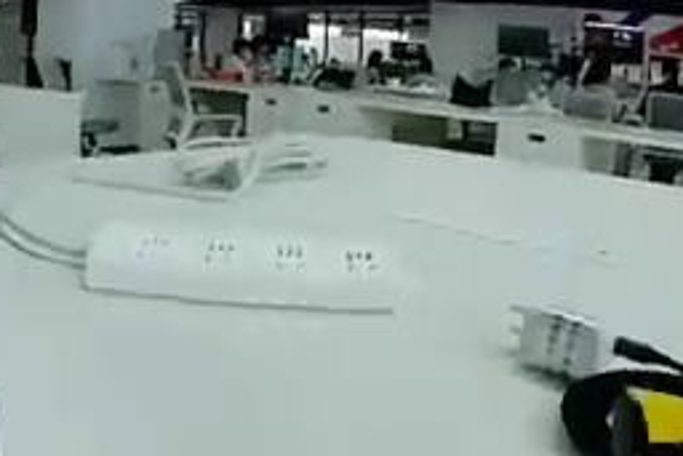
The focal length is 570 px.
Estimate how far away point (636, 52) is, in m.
4.775
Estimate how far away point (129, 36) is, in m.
4.680
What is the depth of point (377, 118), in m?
3.076
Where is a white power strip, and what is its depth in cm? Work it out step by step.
Position in the image: (249, 270)
Opposite edges: (89, 258), (403, 278)
Size in the image = sqrt((403 - 89)^2 + (278 - 258)^2) = 315 px
True size ≈ 20.3 cm
Distance from the camera = focal length * true size / size in the image = 570 * 20.3 / 315 = 36.7 cm
